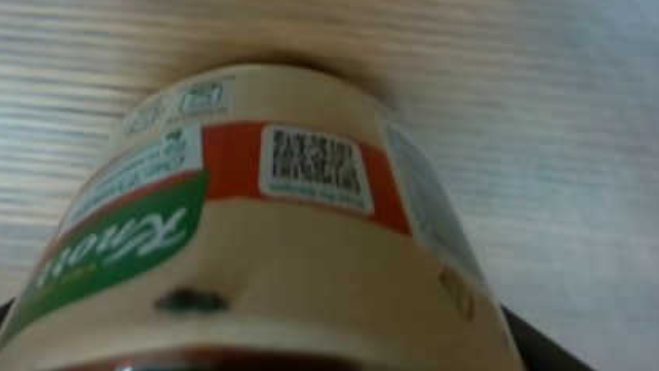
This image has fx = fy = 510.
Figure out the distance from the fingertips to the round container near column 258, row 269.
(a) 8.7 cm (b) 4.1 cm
b
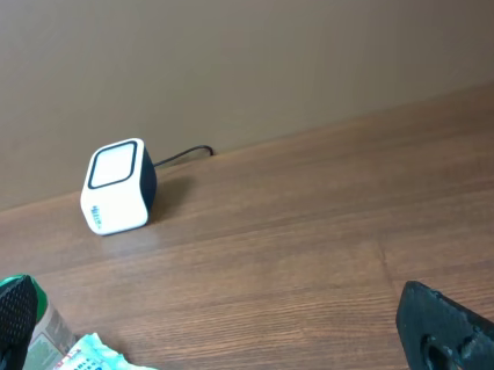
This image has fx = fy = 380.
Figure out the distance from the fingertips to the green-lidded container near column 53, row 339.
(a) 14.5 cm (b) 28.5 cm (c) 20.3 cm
b
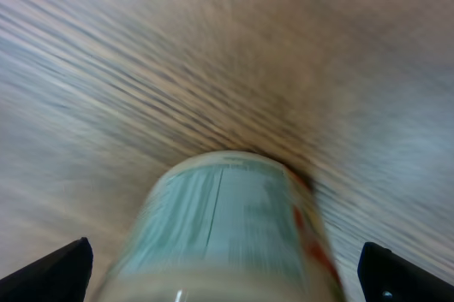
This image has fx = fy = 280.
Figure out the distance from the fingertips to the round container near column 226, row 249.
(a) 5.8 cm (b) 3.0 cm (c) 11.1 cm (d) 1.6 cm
b
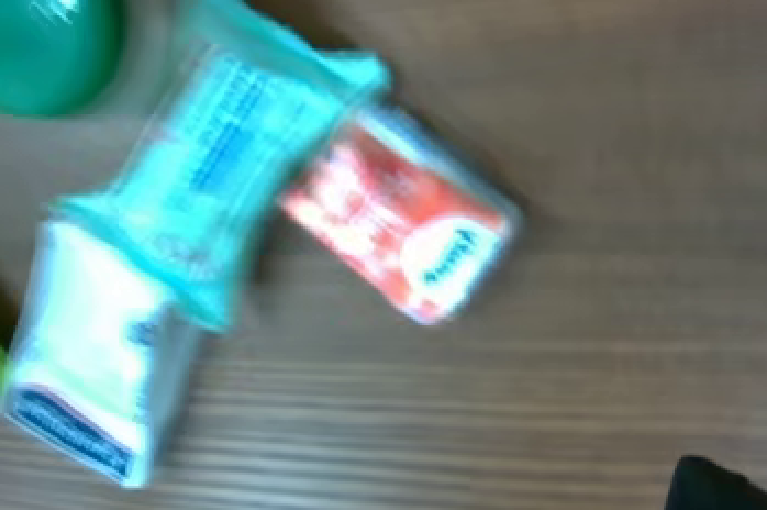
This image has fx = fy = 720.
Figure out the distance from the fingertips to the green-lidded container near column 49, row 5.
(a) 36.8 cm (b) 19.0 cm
b
